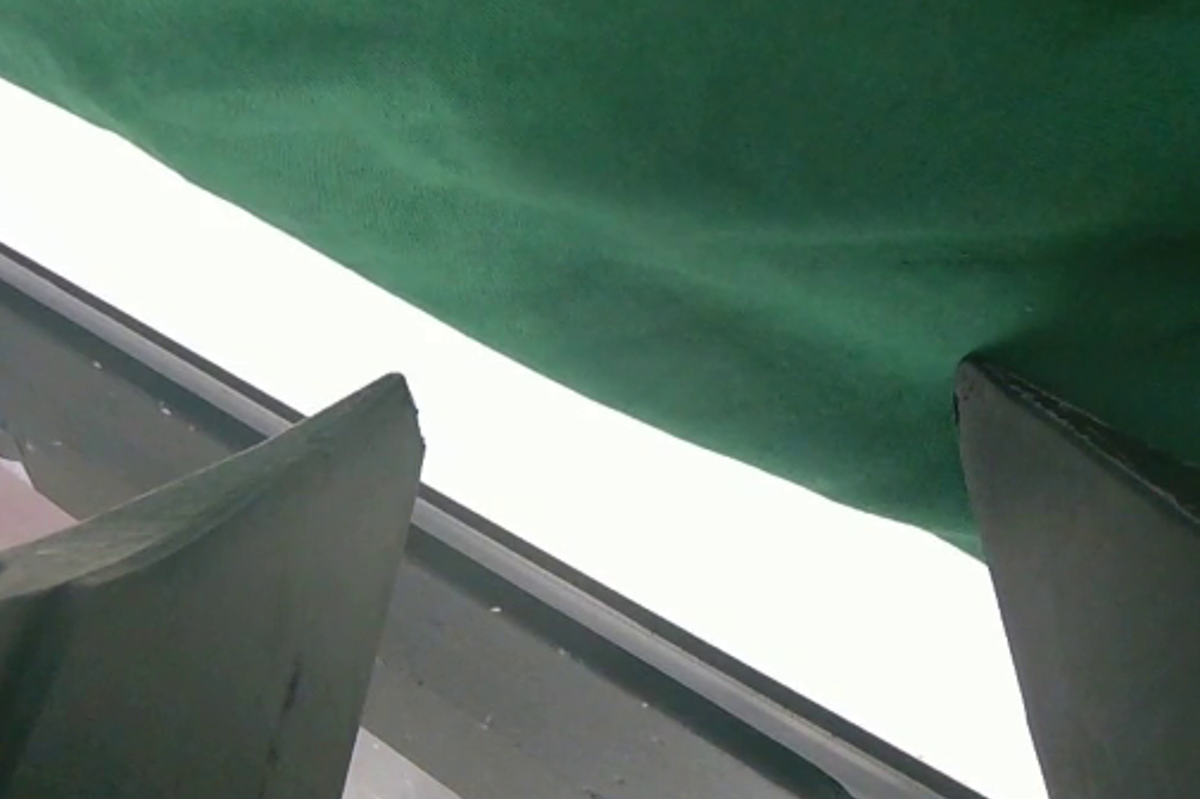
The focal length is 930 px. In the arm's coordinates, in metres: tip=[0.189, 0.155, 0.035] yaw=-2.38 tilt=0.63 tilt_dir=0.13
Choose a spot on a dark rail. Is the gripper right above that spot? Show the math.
Dark rail: at (528, 693)
Going straight down, the gripper lands at: (759, 315)
Offset right in the picture ≈ -0.076 m
Offset up in the picture ≈ -0.164 m
Picture right, in the arm's axes = (cos(yaw), sin(yaw)) = (cos(-2.38), sin(-2.38)) = (-0.724, -0.690)
Picture up, in the arm's axes = (-sin(yaw), cos(yaw)) = (0.690, -0.724)
Move = offset right × picture right + offset up × picture up = -0.076 × (-0.724, -0.690) + (-0.164) × (0.690, -0.724) = (-0.058, 0.171) m
Goal = tip + move = (0.189, 0.155) + (-0.058, 0.171) = (0.131, 0.326) m
Length of the move = √((-0.058)² + 0.171²) = 0.181 m
Lined up (within 0.02 m)? 0.181 ≥ 0.02, so no
